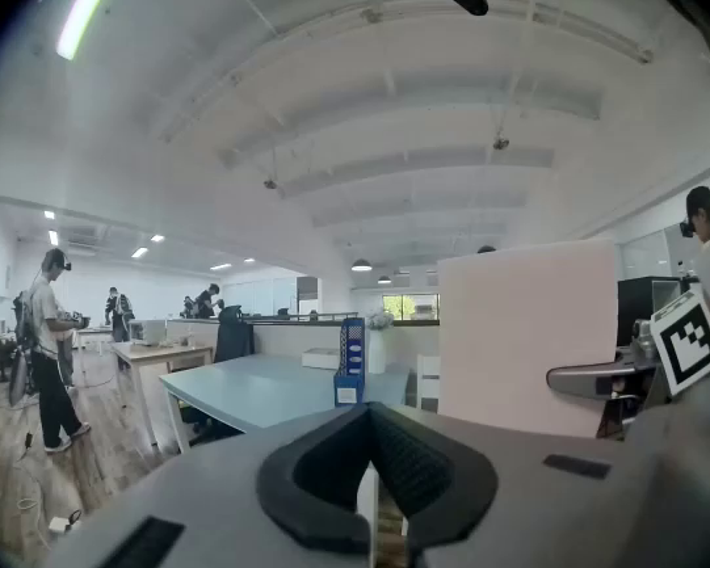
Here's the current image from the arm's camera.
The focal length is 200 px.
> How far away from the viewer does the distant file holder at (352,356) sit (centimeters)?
About 83.7 cm.
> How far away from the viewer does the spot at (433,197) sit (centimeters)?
About 404.9 cm.
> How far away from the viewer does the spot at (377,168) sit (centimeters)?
About 338.1 cm.
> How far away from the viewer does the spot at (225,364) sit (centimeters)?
About 113.2 cm.
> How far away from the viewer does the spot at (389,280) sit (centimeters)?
About 696.0 cm.
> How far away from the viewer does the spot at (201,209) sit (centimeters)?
About 290.2 cm.
